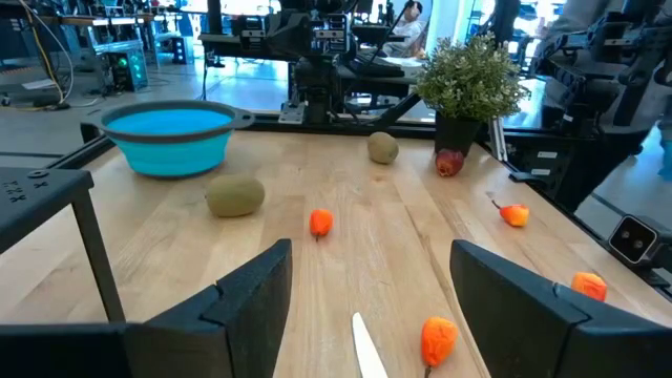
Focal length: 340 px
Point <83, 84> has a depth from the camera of 417.2 cm.
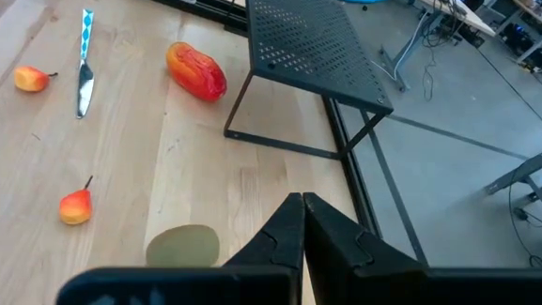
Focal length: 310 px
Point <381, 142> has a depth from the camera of 221.1 cm.
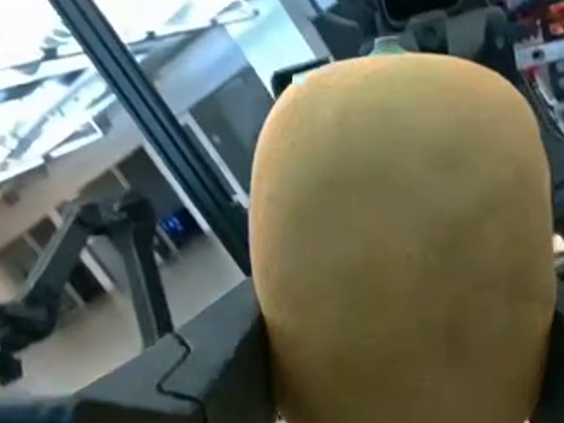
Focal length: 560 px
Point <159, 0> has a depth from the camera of 433.7 cm.
